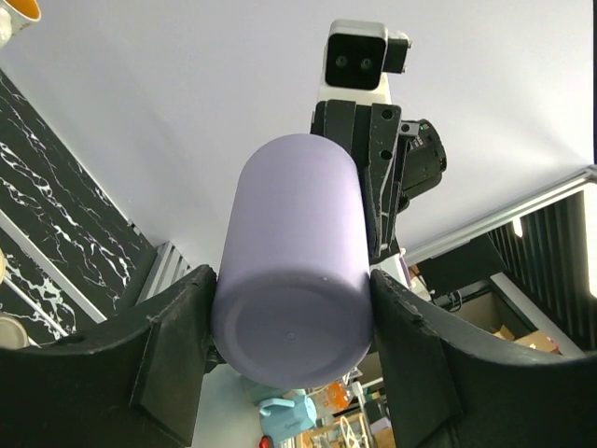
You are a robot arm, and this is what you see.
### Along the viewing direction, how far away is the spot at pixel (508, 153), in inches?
Roughly 31.1 in

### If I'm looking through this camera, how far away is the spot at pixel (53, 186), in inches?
Roughly 20.9 in

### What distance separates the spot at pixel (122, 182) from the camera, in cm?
Roughly 71.1 cm

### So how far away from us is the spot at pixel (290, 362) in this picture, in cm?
Roughly 14.5 cm

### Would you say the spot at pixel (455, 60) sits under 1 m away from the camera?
Yes

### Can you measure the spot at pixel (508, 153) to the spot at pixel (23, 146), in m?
Roughly 0.895 m

